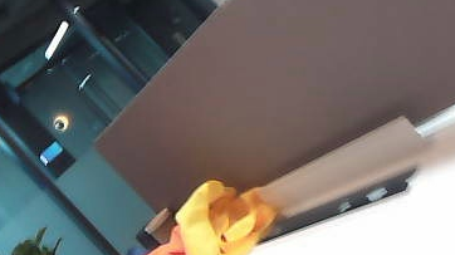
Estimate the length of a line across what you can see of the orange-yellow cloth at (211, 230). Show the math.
True span: about 18.6 cm
Endpoints: (186, 254), (255, 190)
Apparent span = sqrt((255 - 186)^2 + (254 - 190)^2) = 94 px
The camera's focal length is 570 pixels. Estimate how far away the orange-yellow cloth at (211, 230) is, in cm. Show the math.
Depth = focal length * true span / apparent span = 570 * 18.6 / 94 = 112.8 cm
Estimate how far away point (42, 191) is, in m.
4.355
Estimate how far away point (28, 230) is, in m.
4.261
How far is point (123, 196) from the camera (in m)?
4.478
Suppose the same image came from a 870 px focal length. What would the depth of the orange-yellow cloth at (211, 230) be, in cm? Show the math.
Depth = focal length * true span / apparent span = 870 * 18.6 / 94 = 172.1 cm
